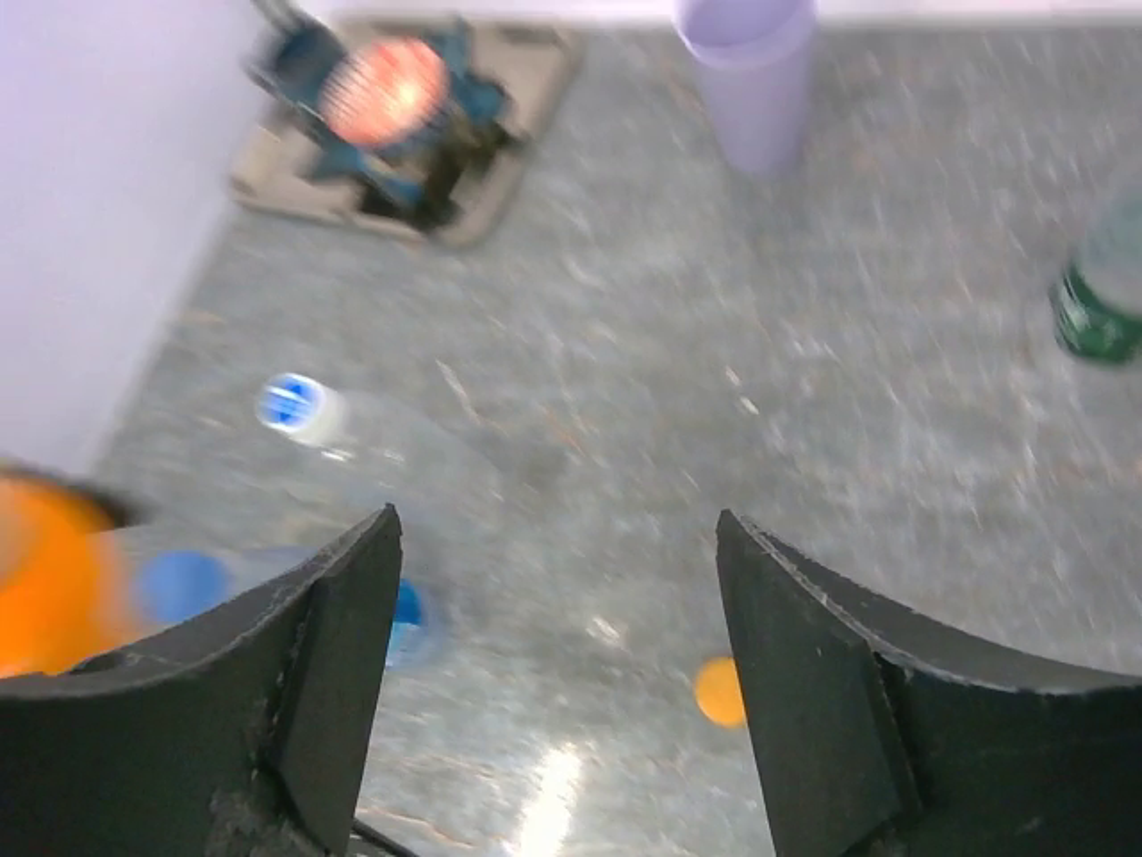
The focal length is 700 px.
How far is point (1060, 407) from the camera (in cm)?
42.0
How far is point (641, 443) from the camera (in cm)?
50.2
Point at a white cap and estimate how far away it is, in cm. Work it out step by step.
Location: (298, 406)
Edges: (287, 437), (315, 381)
Span in the image = √((315 - 287)² + (437 - 381)²) = 63 px
Actual span ≈ 3.0 cm
Distance = focal length × actual span / span in the image = 700 × 3.0 / 63 = 33.3 cm
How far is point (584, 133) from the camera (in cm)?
62.6
